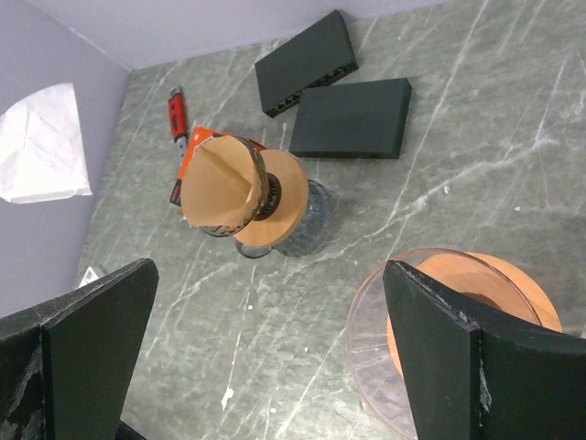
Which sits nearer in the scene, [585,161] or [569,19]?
[585,161]

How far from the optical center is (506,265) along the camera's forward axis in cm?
29.3

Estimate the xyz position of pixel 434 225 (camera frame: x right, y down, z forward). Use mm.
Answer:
(165, 6, 466)

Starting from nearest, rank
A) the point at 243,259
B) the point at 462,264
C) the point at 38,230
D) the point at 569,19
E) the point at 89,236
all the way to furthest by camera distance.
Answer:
the point at 462,264 < the point at 569,19 < the point at 243,259 < the point at 38,230 < the point at 89,236

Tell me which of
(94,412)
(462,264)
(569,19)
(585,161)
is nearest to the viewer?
(94,412)

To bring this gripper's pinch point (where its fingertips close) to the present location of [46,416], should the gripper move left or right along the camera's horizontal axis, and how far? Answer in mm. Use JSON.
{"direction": "left", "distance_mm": 43}

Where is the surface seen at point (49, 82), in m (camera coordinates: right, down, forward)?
(-0.514, -0.291, 0.822)

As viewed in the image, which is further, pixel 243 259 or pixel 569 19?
pixel 243 259

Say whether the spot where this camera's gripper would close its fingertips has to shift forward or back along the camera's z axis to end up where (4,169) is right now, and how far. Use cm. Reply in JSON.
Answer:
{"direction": "forward", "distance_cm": 22.2}

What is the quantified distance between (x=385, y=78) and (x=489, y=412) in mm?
532

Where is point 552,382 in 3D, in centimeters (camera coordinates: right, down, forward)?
(3.7, 2.3, 5.7)

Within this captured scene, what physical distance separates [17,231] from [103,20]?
46.0 centimetres

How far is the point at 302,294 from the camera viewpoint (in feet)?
1.782

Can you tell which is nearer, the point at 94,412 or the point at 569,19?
the point at 94,412

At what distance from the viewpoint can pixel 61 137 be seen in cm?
37.7

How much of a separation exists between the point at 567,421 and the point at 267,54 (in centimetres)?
66.8

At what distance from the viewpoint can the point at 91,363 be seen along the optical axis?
0.099 m

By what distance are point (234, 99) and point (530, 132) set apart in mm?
472

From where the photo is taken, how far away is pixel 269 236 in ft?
1.506

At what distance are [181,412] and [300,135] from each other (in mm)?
464

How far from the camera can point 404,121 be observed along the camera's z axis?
0.507m

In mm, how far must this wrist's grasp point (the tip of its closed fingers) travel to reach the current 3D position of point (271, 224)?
313

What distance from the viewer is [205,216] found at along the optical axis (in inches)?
16.60

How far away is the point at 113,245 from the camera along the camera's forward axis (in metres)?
0.823

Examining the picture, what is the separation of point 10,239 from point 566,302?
3.036ft

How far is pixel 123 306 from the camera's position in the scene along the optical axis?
119mm

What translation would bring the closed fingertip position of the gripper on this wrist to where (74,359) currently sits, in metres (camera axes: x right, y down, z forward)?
(-0.042, 0.015, -0.058)
